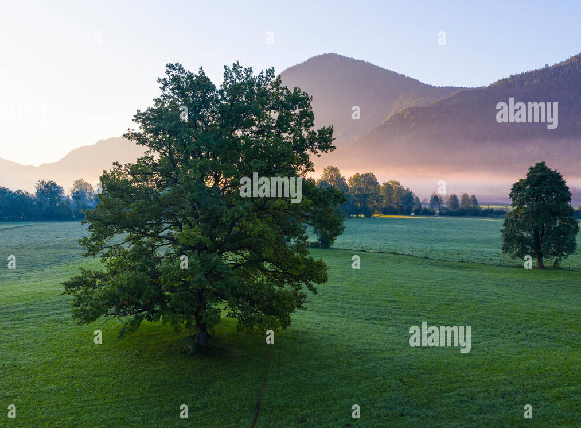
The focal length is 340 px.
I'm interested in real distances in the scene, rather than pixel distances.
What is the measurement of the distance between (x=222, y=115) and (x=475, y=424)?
58.7 feet

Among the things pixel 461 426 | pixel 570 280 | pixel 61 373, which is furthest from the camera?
pixel 570 280

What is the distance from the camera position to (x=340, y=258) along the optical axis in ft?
191

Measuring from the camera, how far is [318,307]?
99.0ft

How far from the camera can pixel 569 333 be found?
1000 inches

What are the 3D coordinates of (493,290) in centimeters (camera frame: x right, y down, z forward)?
(2138, 806, 3787)

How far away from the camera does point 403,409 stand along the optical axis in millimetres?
14787

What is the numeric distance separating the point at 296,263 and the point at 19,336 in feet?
60.8

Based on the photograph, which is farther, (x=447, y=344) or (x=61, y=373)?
(x=447, y=344)

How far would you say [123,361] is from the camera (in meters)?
17.9

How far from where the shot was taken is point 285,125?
18569 millimetres

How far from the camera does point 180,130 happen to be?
17.7m

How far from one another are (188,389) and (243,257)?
6879mm

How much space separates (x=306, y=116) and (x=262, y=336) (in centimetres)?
1407

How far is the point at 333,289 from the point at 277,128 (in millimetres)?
22025

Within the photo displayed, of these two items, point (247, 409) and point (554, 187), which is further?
point (554, 187)

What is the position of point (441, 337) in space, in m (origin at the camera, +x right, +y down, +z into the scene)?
(10.03, 8.22, 23.66)

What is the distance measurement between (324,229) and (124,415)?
1228 cm

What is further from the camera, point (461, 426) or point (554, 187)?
point (554, 187)

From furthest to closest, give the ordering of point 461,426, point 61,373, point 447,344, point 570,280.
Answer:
point 570,280
point 447,344
point 61,373
point 461,426

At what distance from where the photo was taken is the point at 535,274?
153 ft

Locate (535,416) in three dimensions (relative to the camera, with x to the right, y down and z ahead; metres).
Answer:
(9.88, 8.18, 14.59)

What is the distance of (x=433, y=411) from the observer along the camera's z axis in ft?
48.1
